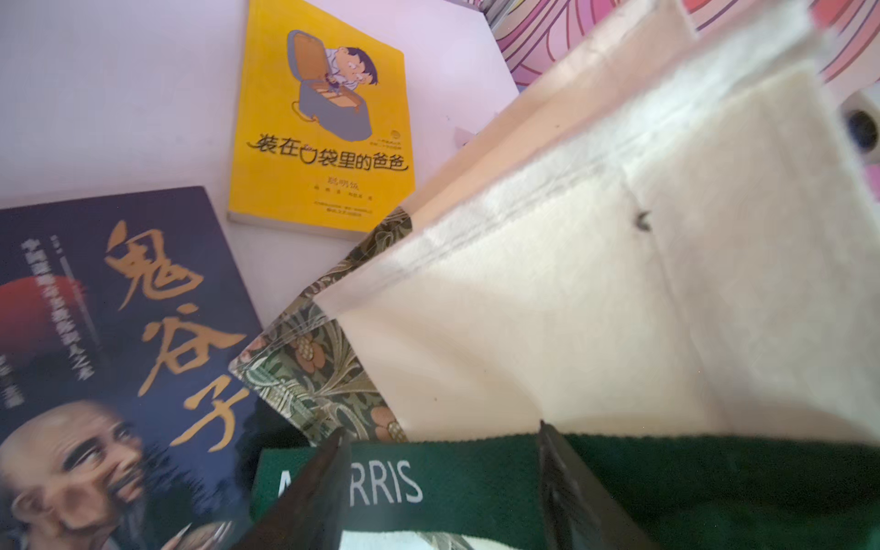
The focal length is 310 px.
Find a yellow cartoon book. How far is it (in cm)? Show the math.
Position in the image: (322, 163)
Opposite edges: (238, 109), (409, 128)
Size in pixels = √((409 - 238)² + (128 - 109)²) = 172 px
Actual size ≈ 14.5 cm
Depth = focal length · actual size / size in pixels = 310 · 14.5 / 172 = 26.1 cm
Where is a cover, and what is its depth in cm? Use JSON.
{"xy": [135, 432], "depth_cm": 15.5}
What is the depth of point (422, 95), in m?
0.366
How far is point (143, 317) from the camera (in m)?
0.167
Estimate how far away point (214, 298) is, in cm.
18.8
